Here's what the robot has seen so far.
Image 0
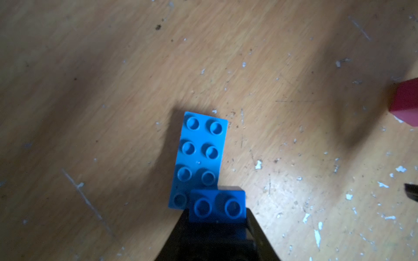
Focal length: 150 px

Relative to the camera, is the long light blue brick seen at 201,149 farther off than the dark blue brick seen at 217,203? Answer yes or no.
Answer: Yes
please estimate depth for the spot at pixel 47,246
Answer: Relative to the camera, the spot at pixel 47,246 sits at a depth of 4.1 in.
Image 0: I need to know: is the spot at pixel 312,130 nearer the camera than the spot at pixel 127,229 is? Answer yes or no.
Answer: No
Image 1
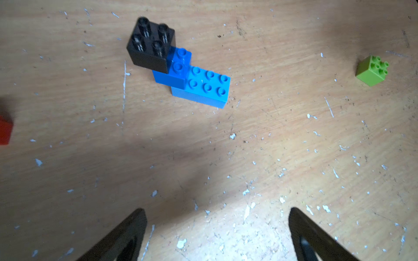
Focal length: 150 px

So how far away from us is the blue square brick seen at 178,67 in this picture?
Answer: In camera coordinates, the blue square brick seen at 178,67 has a depth of 5.4 in.
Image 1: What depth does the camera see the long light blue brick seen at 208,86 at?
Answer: The z-distance from the camera to the long light blue brick seen at 208,86 is 6.3 in.
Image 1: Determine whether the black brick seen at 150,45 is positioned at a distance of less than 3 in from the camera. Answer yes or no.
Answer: No
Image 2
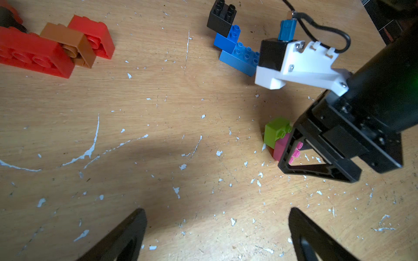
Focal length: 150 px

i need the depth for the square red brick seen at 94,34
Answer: The distance from the camera to the square red brick seen at 94,34 is 6.4 in.
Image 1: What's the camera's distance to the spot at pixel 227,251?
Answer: The camera depth at the spot at pixel 227,251 is 5.8 in.
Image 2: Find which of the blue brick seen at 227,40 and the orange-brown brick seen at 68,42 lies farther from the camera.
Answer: Depth comparison of the blue brick seen at 227,40 and the orange-brown brick seen at 68,42: the farther is the blue brick.
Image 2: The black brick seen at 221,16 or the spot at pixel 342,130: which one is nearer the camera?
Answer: Between the black brick seen at 221,16 and the spot at pixel 342,130, the lens is nearest to the spot at pixel 342,130.
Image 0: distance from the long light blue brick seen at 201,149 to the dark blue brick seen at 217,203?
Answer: In the real scene, the long light blue brick seen at 201,149 and the dark blue brick seen at 217,203 are separated by 1.4 in, point to point.
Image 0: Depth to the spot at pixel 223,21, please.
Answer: The spot at pixel 223,21 has a depth from the camera of 5.0 in.
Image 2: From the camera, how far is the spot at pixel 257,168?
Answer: The z-distance from the camera to the spot at pixel 257,168 is 8.1 in.
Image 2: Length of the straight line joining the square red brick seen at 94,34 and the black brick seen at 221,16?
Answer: The black brick seen at 221,16 lies at a distance from the square red brick seen at 94,34 of about 5.9 in.
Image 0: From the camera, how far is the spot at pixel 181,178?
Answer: The estimated depth of the spot at pixel 181,178 from the camera is 3.7 in.
